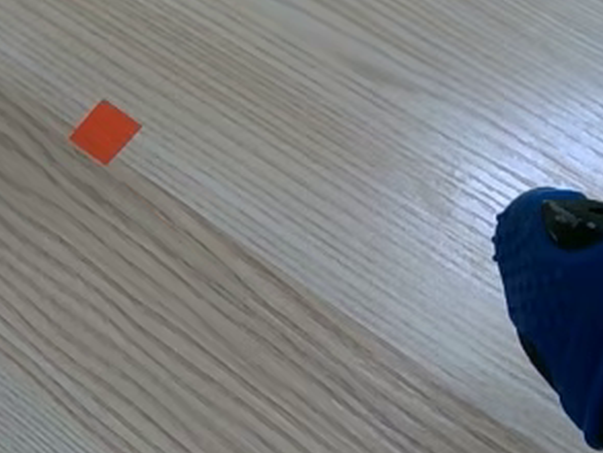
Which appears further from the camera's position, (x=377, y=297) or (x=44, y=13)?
(x=44, y=13)

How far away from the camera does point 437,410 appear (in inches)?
10.76

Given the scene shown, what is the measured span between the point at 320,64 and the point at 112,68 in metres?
0.079

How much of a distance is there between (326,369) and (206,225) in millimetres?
65

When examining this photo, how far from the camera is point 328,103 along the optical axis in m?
0.298

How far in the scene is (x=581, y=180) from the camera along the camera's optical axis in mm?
292

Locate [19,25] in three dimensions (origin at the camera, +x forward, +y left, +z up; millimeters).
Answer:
(306, 110, 78)

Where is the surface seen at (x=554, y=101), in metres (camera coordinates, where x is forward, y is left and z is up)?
(0.299, -0.092, 0.046)

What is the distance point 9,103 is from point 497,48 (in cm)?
18.5

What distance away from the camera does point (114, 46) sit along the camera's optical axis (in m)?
0.304

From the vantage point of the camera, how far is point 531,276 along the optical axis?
0.352 feet

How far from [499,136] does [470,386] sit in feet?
0.294

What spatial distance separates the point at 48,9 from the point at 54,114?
0.044m

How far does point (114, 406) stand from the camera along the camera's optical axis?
0.895ft

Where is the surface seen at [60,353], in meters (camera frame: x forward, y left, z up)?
(0.277, 0.084, -0.044)

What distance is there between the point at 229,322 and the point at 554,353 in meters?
0.186

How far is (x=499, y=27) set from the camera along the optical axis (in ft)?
1.003

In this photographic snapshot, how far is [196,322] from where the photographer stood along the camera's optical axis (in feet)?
0.918

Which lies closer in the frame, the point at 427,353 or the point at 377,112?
the point at 427,353

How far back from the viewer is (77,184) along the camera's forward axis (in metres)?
0.291

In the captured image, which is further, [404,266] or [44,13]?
[44,13]
